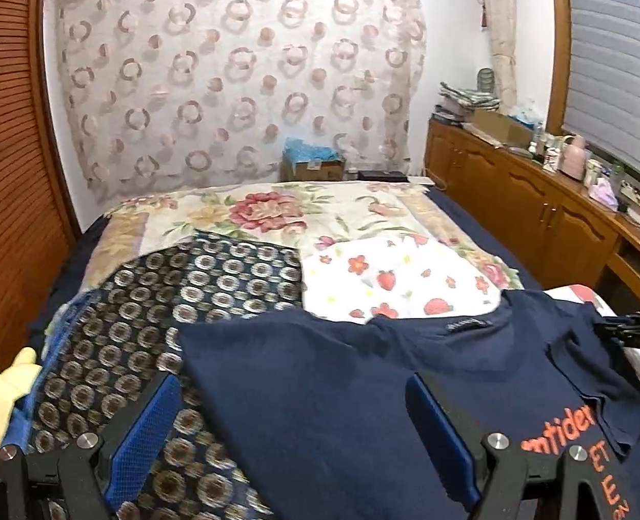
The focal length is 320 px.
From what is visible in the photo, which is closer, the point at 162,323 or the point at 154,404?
the point at 154,404

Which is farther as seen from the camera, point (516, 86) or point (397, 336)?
point (516, 86)

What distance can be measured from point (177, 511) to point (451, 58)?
2.470 meters

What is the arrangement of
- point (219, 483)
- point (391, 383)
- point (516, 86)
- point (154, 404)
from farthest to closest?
point (516, 86) → point (391, 383) → point (219, 483) → point (154, 404)

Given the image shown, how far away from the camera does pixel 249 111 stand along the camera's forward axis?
1710mm

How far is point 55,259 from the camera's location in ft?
2.456

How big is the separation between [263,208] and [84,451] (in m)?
1.097

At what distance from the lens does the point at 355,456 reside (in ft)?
0.587

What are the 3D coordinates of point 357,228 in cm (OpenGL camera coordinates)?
(12.2, 10.4, -103.8)

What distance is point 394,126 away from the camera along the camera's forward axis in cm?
194.9

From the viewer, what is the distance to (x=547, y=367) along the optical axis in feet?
0.844

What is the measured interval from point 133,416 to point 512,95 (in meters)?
2.301

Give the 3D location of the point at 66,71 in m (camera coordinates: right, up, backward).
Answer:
(-1.421, 1.182, -1.155)

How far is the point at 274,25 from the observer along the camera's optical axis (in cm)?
145.2

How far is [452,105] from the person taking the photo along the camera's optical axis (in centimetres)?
176.7

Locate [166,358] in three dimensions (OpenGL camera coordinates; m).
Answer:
(-0.094, -0.059, -0.171)

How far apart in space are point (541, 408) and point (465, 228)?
99.4cm

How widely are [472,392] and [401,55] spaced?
2066 millimetres

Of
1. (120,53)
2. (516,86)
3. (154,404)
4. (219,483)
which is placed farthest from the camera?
(516,86)

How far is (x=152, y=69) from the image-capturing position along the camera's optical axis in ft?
4.534

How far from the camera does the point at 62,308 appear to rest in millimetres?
556

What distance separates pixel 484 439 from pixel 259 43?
6.455 ft

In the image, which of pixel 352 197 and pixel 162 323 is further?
pixel 352 197
